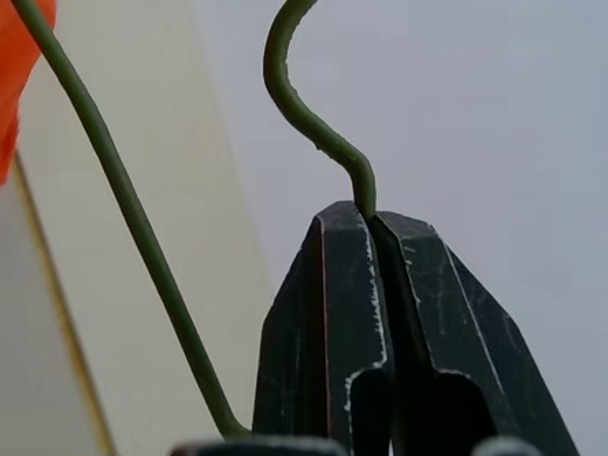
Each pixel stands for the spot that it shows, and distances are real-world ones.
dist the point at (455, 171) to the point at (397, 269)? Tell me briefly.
Close to 20.4in.
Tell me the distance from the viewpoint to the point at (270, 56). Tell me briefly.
3.4in or so.
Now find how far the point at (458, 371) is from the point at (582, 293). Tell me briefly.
Looks like 22.6in.
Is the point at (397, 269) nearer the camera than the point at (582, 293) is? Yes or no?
Yes.
